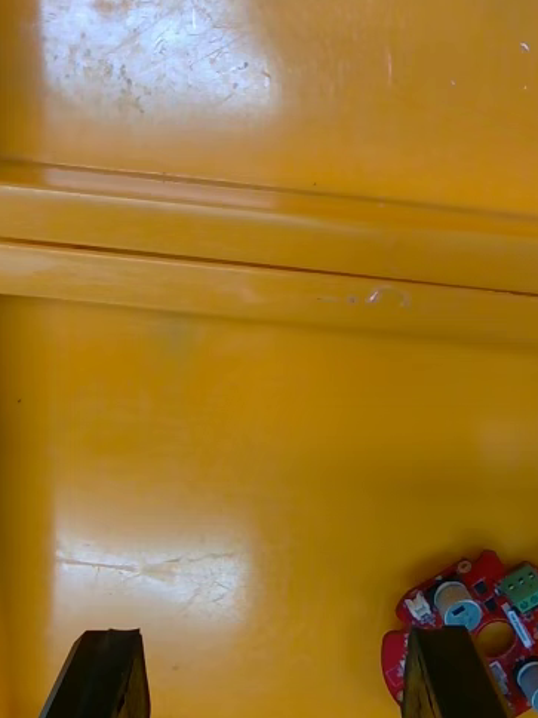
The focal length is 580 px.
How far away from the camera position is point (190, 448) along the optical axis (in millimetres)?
252

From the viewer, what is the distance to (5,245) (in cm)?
16.8

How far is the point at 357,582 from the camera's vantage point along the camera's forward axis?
0.266 m

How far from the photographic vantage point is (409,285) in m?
0.163

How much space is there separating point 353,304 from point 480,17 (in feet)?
0.389

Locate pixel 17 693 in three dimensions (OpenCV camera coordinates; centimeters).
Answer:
(-13.1, 17.4, 29.8)

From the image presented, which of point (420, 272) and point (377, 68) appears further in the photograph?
point (377, 68)

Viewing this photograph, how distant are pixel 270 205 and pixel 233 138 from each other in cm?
5.5

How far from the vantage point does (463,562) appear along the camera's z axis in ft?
0.832

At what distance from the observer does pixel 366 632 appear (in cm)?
27.4

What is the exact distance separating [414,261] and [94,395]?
0.489 feet

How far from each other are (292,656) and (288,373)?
5.75 inches

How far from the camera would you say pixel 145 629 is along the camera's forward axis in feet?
0.926

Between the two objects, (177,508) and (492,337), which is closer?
(492,337)

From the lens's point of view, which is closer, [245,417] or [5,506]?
[245,417]

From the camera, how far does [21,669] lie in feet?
0.964

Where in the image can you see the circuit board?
[479, 631]

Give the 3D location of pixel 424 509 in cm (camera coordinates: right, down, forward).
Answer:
(6.8, 6.6, 25.4)
